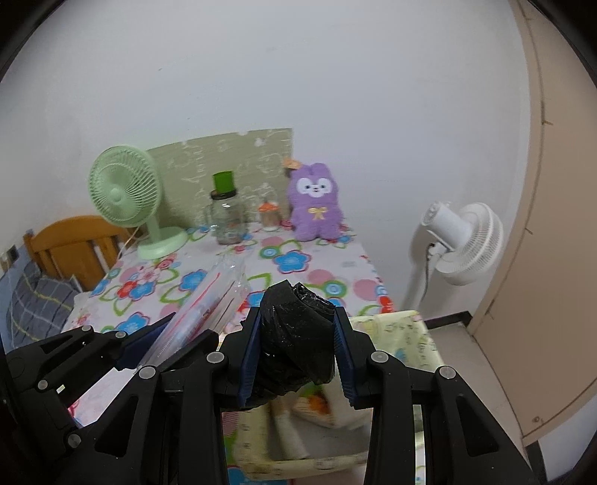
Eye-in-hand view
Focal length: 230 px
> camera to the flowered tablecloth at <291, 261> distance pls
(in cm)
The flowered tablecloth at <291, 261> has a depth from the camera of 51.9 centimeters.
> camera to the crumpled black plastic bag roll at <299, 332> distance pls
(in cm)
The crumpled black plastic bag roll at <299, 332> has a depth from the camera of 10.0 centimeters.
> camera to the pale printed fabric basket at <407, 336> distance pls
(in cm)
The pale printed fabric basket at <407, 336> has a depth from the camera of 24.6 centimeters.
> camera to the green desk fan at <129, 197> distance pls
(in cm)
The green desk fan at <129, 197> has a depth from the camera of 41.5 centimeters.
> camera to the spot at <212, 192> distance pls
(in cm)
The spot at <212, 192> has a depth from the camera of 54.0 centimeters.
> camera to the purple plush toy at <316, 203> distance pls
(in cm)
The purple plush toy at <316, 203> has a depth from the camera of 57.0 centimeters.
